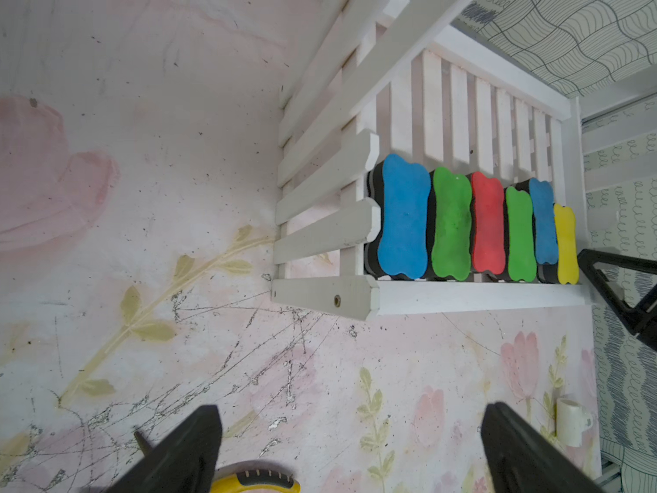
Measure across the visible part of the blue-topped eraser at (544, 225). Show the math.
True span ~ 6.9 cm
Opposite edges: (540, 180), (548, 263)
Apparent span = sqrt((548 - 540)**2 + (263 - 180)**2) = 83 px
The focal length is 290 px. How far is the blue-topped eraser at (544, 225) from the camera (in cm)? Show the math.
Distance from the camera = focal length * true span / apparent span = 290 * 6.9 / 83 = 24.1 cm
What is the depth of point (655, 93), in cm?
27.2
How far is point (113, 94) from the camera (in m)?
0.24
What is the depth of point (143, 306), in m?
0.23
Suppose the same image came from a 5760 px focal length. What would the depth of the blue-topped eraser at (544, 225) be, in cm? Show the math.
Distance from the camera = focal length * true span / apparent span = 5760 * 6.9 / 83 = 478.8 cm
